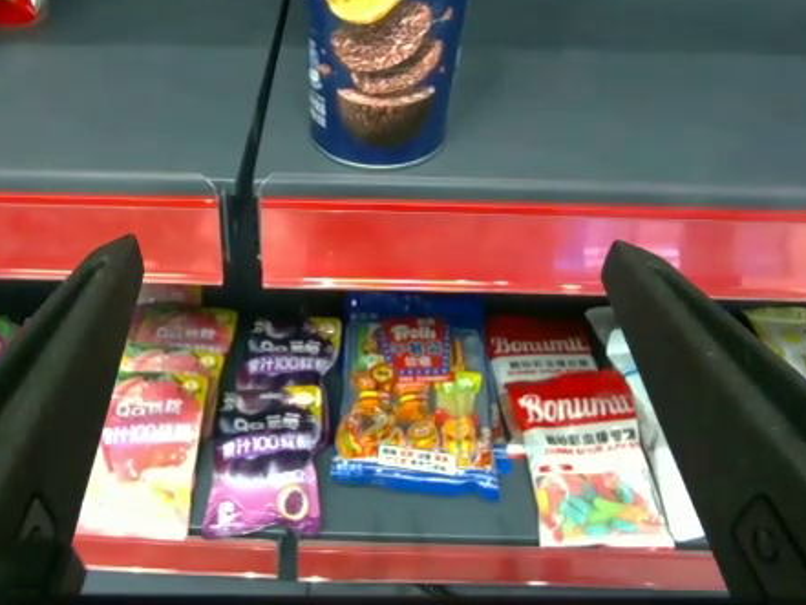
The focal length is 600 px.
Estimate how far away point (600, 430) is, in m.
0.598
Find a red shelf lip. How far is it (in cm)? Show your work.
Position in the image: (339, 242)
Endpoints: (587, 293), (589, 206)
Size in the image = √((589 − 587)² + (293 − 206)²) = 87 px
Real size ≈ 3.9 cm
Depth = focal length × real size / size in the image = 600 × 3.9 / 87 = 26.9 cm
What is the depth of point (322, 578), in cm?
57.6
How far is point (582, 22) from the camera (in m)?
0.387
